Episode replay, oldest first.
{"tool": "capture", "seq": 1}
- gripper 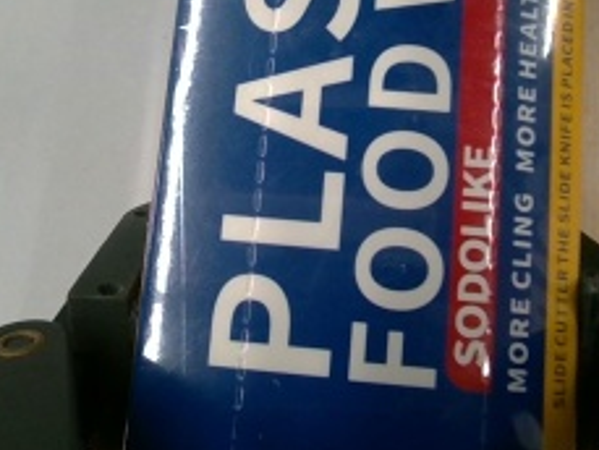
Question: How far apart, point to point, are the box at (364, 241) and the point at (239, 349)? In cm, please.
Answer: 2.1

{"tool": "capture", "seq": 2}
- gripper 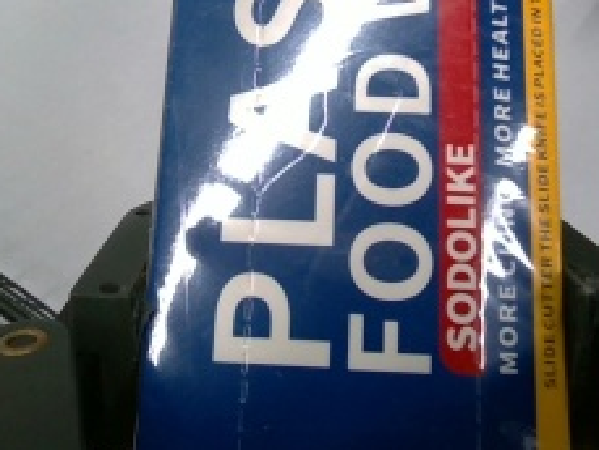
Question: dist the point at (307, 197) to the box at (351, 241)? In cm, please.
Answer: 0.9

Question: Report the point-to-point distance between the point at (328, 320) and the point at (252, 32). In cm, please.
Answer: 4.4

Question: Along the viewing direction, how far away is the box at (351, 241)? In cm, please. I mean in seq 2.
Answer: 7.7

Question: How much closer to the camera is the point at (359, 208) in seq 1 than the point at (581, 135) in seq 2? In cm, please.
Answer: 19.4

